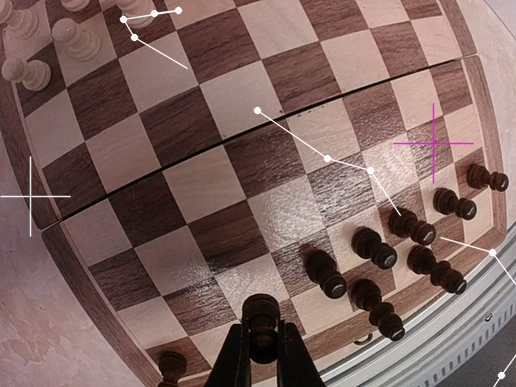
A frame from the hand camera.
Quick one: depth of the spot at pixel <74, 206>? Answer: Approximately 12.3 cm
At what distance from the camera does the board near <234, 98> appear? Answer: Approximately 12.3 cm
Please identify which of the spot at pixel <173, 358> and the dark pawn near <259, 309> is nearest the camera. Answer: The dark pawn near <259, 309>
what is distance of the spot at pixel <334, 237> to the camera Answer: Approximately 14.2 cm
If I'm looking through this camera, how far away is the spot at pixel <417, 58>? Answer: Approximately 12.9 cm
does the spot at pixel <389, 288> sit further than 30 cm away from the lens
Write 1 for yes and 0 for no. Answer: 0
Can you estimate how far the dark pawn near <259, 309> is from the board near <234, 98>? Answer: Approximately 8.9 cm
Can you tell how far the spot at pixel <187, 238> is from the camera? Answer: Approximately 13.3 cm
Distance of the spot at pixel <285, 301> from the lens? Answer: Approximately 14.7 cm
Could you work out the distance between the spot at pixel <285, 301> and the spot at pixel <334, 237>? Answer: Approximately 4.3 cm
